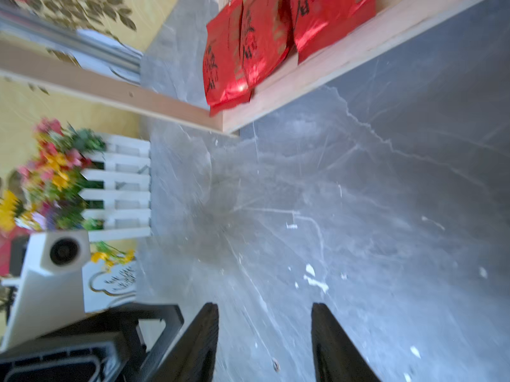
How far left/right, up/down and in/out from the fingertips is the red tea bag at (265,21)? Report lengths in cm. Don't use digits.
right by zero centimetres, up by thirteen centimetres and forward by fifteen centimetres

